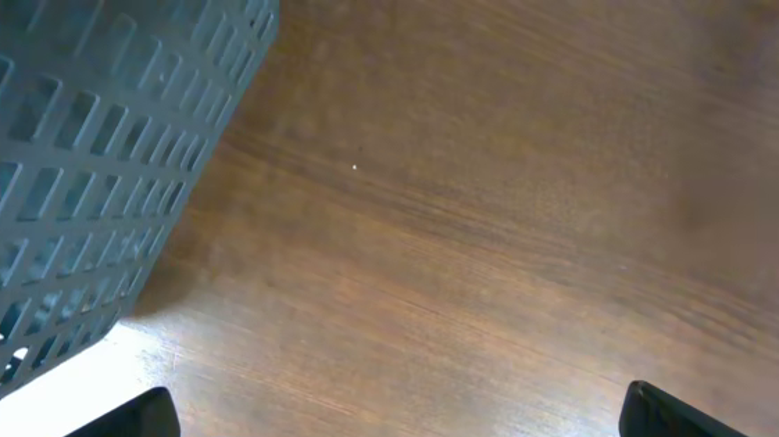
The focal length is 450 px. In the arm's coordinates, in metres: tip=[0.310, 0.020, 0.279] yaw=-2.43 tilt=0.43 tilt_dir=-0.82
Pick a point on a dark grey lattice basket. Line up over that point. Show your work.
Dark grey lattice basket: pixel (103, 82)
Where the gripper would land: (406, 281)
Offset right in the picture ≈ -0.136 m
Offset up in the picture ≈ 0.104 m
Picture right, in the arm's axes = (cos(yaw), sin(yaw)) = (cos(-2.43), sin(-2.43)) = (-0.757, -0.653)
Picture up, in the arm's axes = (-sin(yaw), cos(yaw)) = (0.653, -0.757)
Move = offset right × picture right + offset up × picture up = -0.136 × (-0.757, -0.653) + 0.104 × (0.653, -0.757) = (0.171, 0.010) m
Goal = tip + move = (0.310, 0.020) + (0.171, 0.010) = (0.481, 0.030) m
Length of the move = √(0.171² + 0.010²) = 0.171 m
Lined up before moving (within 0.02 m)? 0.171 ≥ 0.02, so no
